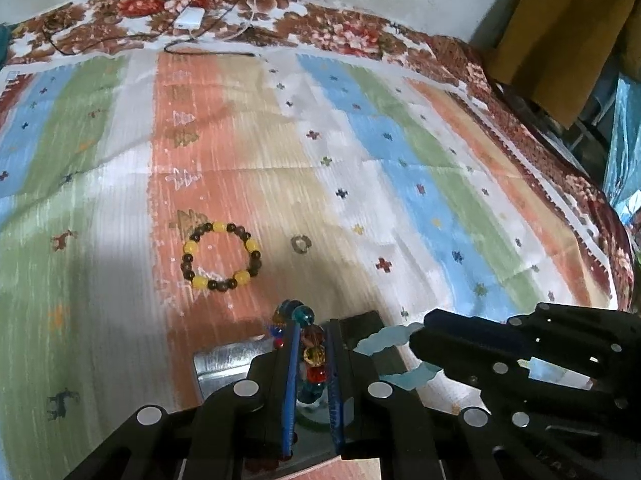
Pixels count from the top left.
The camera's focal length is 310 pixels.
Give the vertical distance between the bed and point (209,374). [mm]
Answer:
64 mm
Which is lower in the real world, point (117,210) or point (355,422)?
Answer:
point (117,210)
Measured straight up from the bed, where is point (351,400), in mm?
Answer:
180 mm
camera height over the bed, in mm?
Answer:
258 mm
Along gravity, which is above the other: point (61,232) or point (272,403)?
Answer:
point (272,403)
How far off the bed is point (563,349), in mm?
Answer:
181 mm
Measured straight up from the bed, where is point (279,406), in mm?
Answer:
174 mm
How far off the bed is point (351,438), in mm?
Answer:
186 mm
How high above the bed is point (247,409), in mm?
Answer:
173 mm
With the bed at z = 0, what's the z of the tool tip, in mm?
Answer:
135 mm
